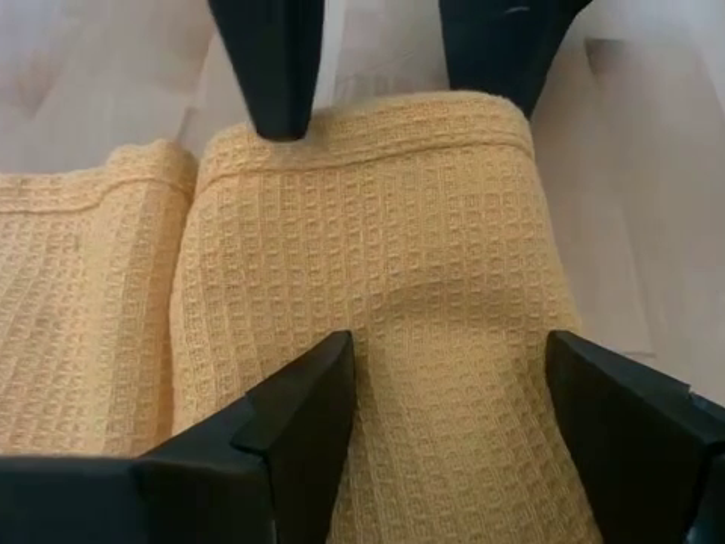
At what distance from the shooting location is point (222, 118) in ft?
0.537

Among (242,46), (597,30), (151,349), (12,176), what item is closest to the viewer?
(242,46)

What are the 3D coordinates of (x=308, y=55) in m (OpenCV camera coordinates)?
(-0.011, -0.044, 0.102)

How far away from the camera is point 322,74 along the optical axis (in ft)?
0.569

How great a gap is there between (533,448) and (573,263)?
5.8cm

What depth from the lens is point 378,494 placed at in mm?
101

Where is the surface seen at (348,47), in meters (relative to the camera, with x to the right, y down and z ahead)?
(-0.005, -0.082, 0.180)

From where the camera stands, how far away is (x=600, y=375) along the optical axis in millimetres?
79

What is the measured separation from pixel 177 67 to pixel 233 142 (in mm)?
74

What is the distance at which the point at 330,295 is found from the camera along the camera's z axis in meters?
0.113

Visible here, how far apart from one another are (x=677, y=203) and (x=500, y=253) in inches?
3.06

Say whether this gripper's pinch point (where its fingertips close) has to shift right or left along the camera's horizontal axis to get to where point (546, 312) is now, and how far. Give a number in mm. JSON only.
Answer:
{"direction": "right", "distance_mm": 22}

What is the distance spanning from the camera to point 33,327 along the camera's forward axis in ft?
0.419

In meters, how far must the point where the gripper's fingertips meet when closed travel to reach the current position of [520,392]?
0.017

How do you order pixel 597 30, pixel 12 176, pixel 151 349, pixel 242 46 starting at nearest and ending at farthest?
pixel 242 46, pixel 151 349, pixel 12 176, pixel 597 30

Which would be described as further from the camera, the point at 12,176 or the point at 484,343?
the point at 12,176

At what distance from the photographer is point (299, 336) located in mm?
112

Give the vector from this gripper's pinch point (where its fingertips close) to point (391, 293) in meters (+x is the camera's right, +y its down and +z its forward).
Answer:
(-0.013, -0.015, 0.004)

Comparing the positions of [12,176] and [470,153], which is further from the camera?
[12,176]

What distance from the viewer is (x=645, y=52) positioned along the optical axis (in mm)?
180

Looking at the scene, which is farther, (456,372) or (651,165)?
(651,165)

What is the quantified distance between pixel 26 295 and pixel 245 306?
6.2 centimetres

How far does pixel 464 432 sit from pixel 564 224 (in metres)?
0.073

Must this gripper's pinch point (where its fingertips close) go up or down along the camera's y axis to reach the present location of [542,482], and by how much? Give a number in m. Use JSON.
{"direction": "down", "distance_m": 0.024}

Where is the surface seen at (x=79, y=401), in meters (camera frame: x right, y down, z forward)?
(-0.066, 0.030, 0.119)

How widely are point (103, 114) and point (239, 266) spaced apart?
88 millimetres

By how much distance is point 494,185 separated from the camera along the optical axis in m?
0.114
